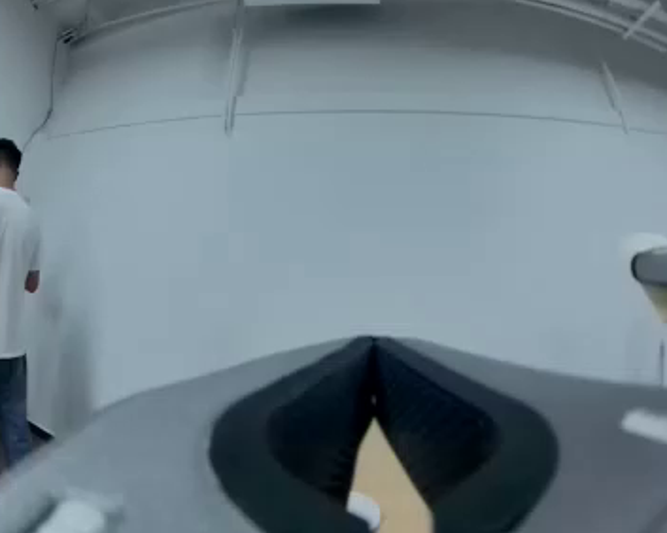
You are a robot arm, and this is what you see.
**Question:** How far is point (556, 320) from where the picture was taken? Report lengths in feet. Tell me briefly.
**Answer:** 3.9 ft or so.

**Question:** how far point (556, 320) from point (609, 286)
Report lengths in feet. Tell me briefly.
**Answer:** approx 1.4 ft

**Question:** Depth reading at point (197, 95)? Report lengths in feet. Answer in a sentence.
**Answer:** Point (197, 95) sits about 4.5 ft away.

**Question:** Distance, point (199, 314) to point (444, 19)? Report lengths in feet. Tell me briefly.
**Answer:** Approximately 7.3 ft.

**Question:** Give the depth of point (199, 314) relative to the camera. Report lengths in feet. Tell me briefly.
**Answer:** 4.2 ft from the camera.

